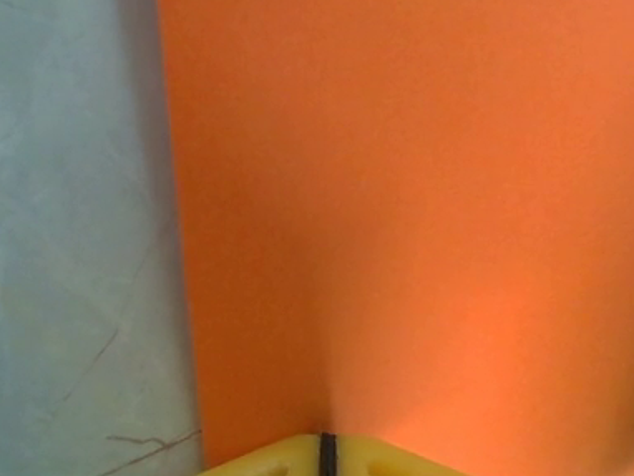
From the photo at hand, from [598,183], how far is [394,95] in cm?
4.5

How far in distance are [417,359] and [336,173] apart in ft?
0.112

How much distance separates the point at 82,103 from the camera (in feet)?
0.199

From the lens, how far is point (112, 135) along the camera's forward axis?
0.207 feet

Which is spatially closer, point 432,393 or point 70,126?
point 70,126

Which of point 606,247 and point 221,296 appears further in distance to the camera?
point 606,247

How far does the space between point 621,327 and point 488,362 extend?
0.035 m

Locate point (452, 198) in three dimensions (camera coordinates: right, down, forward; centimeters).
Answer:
(1.9, -0.5, 8.9)

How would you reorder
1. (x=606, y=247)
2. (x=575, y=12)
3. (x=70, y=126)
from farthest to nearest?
(x=606, y=247)
(x=575, y=12)
(x=70, y=126)

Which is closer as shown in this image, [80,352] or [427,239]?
[80,352]

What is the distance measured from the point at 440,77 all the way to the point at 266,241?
1.18 inches

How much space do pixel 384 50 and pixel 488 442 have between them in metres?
0.073

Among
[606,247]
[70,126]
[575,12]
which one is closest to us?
[70,126]

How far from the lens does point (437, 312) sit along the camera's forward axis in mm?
96

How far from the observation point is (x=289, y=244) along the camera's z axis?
78 millimetres

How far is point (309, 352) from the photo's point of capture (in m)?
0.086

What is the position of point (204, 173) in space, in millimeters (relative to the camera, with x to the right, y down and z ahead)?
(-12, -7, 70)

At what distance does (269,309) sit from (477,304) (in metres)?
0.036

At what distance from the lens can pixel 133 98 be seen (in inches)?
2.48

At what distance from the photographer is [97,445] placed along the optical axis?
0.074 meters

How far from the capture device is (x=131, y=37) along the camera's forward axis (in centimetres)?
6.1

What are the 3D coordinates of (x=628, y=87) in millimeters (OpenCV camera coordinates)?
(48, -23, 100)

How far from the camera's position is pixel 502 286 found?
10.1 cm
